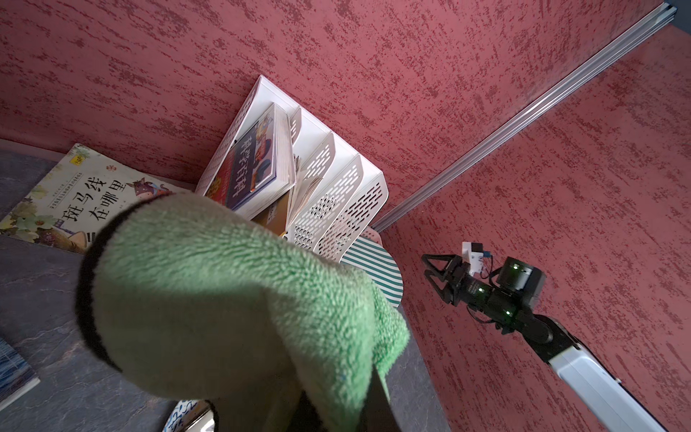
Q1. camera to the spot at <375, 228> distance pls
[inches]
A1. The camera sees the spot at <375, 228> at a depth of 41 in.

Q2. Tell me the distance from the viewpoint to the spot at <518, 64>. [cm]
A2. Looking through the camera, the spot at <518, 64> is about 57 cm away.

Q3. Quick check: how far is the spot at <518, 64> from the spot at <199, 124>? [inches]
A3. The actual distance between the spot at <518, 64> and the spot at <199, 124> is close to 28 in.

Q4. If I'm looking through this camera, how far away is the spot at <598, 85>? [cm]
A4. The distance between the lens and the spot at <598, 85> is 65 cm.

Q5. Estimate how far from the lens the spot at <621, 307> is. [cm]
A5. The depth of the spot at <621, 307> is 57 cm.

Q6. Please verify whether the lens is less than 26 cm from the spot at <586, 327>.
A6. No

